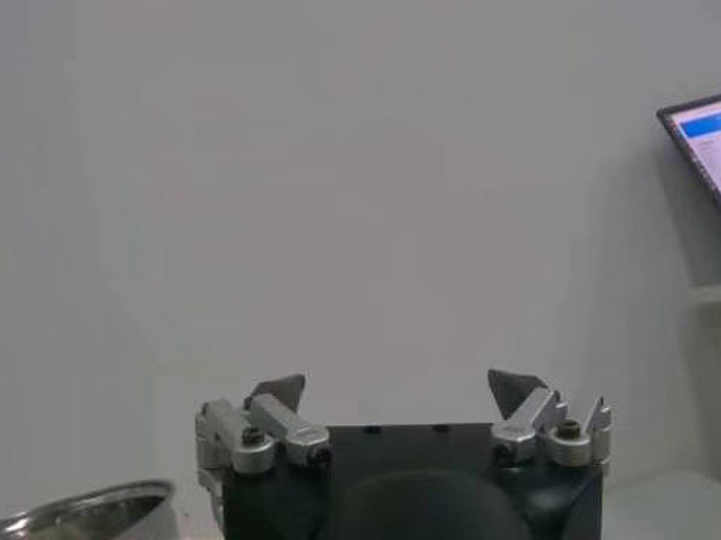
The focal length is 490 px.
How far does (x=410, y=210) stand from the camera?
24.80 inches

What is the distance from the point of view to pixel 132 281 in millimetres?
644

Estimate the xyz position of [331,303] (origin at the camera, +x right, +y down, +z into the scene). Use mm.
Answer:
(-37, 42, 631)

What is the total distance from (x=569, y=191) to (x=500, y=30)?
237 millimetres

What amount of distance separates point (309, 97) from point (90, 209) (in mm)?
318

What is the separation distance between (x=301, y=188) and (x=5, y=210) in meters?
0.382

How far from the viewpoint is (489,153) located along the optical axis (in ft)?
2.075

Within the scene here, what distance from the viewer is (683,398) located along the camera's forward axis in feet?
1.951

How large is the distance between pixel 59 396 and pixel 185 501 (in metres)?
0.208

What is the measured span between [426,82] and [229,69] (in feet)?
0.853

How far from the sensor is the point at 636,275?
0.612 m

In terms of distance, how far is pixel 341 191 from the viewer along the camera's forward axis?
2.084 ft

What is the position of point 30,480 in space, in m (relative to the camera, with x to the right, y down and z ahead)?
(-0.411, 0.263, 0.623)

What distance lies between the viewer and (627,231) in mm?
617

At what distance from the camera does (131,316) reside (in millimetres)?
642

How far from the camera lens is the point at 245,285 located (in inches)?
25.25

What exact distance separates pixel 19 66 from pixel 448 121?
566 millimetres

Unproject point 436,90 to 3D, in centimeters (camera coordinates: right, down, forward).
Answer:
(10.2, -23.8, 64.1)
